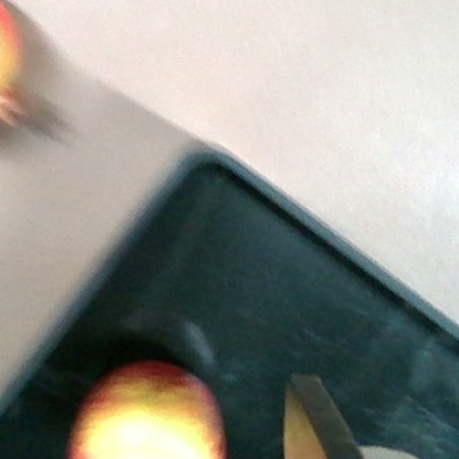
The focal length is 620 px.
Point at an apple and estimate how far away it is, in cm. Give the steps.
Pixel: (146, 447)
Edges: (69, 451), (224, 451)
Size in the image = 224 - 69 = 155 px
Real size ≈ 7.2 cm
Depth = focal length × real size / size in the image = 620 × 7.2 / 155 = 28.8 cm
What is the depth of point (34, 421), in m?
0.350
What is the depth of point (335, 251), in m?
0.320
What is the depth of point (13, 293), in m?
0.338
